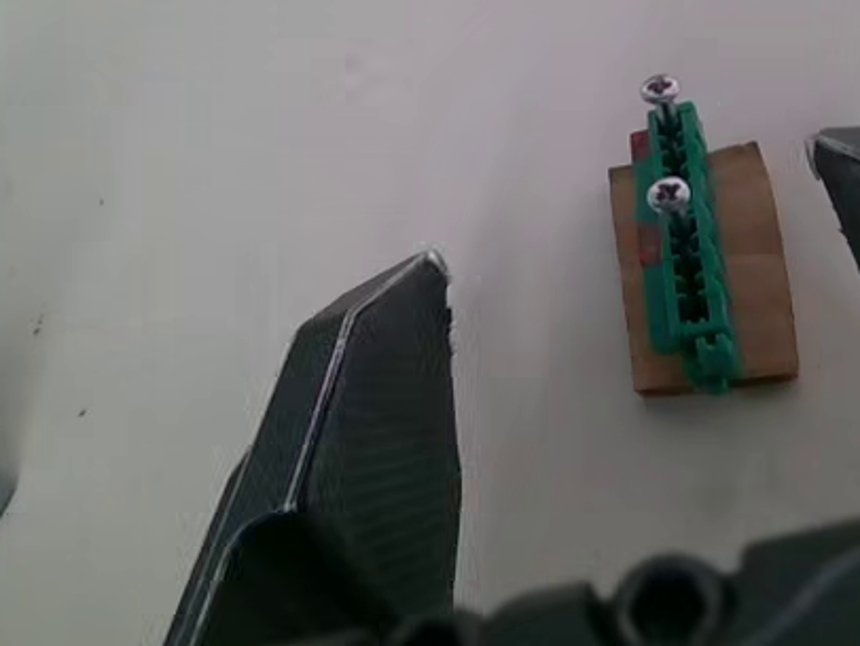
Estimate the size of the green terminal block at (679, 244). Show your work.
Real size ~ 4.7 cm
Opposite edges: (655, 77), (701, 390)
Apparent size = sqrt((701 - 655)**2 + (390 - 77)**2) = 316 px
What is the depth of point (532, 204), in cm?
14.4
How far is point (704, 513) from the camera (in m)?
0.109
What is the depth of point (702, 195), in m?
0.114
